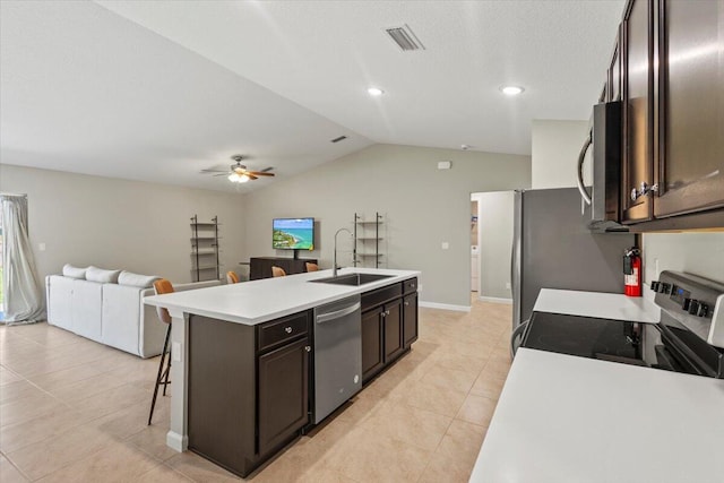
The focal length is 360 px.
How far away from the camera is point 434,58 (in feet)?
8.64

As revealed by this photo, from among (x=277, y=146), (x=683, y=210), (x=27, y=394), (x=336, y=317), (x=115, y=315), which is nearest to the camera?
(x=683, y=210)

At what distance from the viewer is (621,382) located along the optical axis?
102cm

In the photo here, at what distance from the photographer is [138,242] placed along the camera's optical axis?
6.82 meters

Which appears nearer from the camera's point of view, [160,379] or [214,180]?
[160,379]

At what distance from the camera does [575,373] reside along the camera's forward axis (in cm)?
110

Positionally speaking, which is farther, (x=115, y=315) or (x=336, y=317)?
(x=115, y=315)

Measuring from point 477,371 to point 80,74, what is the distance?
4.71 metres

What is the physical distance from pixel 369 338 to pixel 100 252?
562 centimetres

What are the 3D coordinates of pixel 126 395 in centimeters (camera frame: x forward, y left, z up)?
(302, 199, -130)

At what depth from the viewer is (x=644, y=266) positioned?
2373 millimetres

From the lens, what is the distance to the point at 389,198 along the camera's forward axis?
22.6ft

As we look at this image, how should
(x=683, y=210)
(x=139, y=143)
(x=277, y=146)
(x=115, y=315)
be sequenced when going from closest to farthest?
1. (x=683, y=210)
2. (x=115, y=315)
3. (x=139, y=143)
4. (x=277, y=146)

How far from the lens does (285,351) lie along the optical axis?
85.4 inches

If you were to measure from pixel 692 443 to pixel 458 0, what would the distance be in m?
2.07

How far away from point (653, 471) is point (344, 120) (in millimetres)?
5081

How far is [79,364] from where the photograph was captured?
3.71 m

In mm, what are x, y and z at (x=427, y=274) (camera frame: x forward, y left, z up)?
(6543, -1192, -601)

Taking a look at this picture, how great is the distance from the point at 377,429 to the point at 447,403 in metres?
0.70

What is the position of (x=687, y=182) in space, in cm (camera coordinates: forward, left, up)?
(57, -52, 9)

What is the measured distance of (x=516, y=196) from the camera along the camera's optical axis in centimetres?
308

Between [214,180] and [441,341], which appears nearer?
[441,341]

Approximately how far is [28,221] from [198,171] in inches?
101
